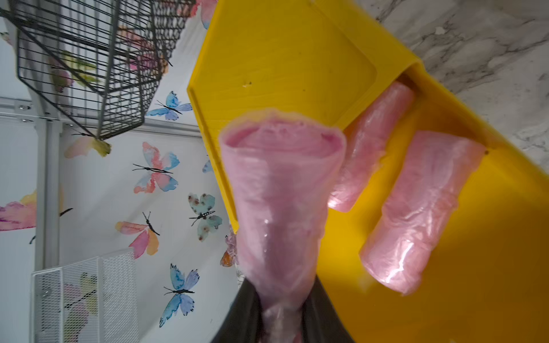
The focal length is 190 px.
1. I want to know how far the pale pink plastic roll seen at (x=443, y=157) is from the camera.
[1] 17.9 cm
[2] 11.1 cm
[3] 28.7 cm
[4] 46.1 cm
[2]
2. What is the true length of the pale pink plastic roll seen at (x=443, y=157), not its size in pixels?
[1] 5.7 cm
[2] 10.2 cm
[2]
